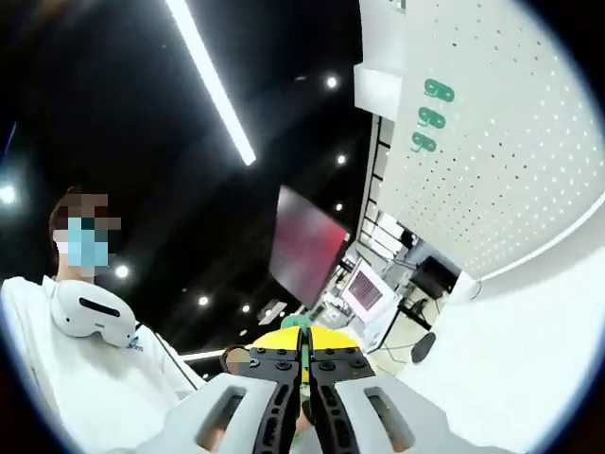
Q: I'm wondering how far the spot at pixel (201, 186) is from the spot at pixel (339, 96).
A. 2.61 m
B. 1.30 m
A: A. 2.61 m
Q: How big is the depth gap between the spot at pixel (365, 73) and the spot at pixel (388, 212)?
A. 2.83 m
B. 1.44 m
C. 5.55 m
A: B. 1.44 m
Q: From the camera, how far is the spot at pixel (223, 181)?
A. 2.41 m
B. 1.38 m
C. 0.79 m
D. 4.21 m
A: A. 2.41 m
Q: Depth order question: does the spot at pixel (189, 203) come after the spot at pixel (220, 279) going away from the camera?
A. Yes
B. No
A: B. No
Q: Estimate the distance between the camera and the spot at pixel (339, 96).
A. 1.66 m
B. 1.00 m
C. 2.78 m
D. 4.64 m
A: C. 2.78 m
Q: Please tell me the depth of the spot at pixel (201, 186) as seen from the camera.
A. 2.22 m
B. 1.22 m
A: A. 2.22 m
